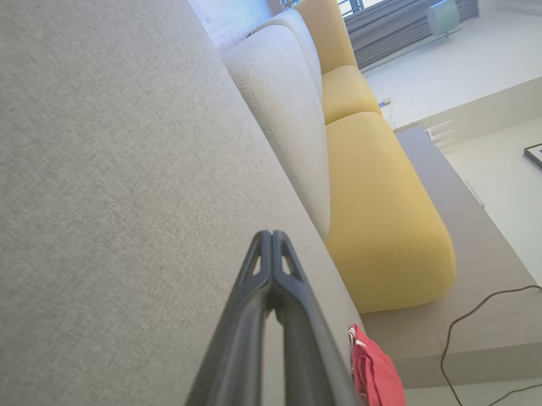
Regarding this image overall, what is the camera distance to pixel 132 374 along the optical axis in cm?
14.6

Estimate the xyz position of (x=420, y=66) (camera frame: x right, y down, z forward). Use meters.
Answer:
(1.398, -1.278, 2.601)

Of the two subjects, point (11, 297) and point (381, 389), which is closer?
point (11, 297)

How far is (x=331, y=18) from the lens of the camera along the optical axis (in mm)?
2463

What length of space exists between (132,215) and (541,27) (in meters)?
3.324

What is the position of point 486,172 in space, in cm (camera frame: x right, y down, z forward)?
(124.6, -17.8, 157.3)

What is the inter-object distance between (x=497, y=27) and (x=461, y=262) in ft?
9.240

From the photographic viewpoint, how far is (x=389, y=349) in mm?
857

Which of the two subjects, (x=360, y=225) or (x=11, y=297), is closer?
(x=11, y=297)

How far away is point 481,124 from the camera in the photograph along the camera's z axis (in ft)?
5.944

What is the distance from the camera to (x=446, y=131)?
186.2 centimetres

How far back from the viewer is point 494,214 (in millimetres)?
1337

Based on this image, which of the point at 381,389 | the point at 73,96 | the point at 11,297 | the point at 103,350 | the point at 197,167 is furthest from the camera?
the point at 381,389

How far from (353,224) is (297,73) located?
59.4cm

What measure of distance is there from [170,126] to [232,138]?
4.09 inches

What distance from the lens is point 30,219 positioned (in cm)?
12.3

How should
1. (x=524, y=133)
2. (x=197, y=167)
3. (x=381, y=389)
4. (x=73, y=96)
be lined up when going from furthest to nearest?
(x=524, y=133)
(x=381, y=389)
(x=197, y=167)
(x=73, y=96)

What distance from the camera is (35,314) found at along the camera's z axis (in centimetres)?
11.5

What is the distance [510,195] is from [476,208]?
45.8 cm

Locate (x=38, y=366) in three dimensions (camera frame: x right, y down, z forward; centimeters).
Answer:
(-10.2, 7.2, 11.2)

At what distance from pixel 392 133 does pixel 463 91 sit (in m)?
0.950

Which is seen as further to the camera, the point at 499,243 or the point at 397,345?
the point at 499,243

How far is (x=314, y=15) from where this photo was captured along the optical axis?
2475 millimetres
